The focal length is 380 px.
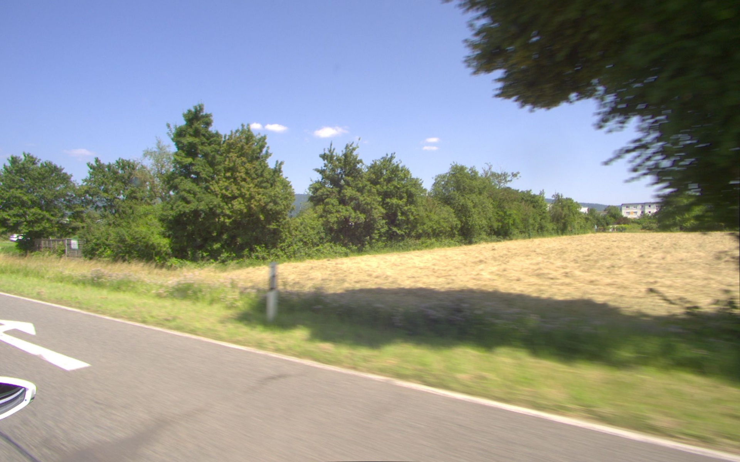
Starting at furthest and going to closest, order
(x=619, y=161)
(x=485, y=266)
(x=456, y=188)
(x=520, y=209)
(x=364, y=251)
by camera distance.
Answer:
(x=520, y=209)
(x=456, y=188)
(x=364, y=251)
(x=485, y=266)
(x=619, y=161)

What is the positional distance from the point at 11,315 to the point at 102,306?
1480mm

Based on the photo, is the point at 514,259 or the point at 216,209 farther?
the point at 514,259

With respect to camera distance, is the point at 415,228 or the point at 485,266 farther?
the point at 415,228

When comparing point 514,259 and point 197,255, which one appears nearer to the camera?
point 197,255

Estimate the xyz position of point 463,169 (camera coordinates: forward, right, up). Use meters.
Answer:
(54.30, 13.37, 9.45)

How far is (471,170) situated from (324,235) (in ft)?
93.9

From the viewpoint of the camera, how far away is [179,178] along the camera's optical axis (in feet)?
80.9

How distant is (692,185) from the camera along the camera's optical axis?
20.3 feet

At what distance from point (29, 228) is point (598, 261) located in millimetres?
47852

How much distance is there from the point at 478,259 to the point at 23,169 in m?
41.6

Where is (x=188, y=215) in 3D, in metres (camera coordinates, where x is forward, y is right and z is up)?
(23.98, -11.53, 1.39)

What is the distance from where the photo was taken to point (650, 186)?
277 inches

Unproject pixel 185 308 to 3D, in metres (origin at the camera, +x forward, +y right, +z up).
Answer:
(7.89, -3.86, -1.42)

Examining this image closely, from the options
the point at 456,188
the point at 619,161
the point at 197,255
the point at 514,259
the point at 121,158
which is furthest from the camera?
the point at 456,188

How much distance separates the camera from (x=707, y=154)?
5796 millimetres

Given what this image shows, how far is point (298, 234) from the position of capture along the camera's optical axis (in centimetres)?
3358

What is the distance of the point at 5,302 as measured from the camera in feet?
29.0

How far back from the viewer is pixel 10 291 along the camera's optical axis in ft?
34.8

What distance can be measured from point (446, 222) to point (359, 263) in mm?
24339

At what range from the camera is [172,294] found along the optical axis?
33.0 feet

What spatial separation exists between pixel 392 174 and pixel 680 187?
1416 inches

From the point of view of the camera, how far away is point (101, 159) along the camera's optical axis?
41.3 m
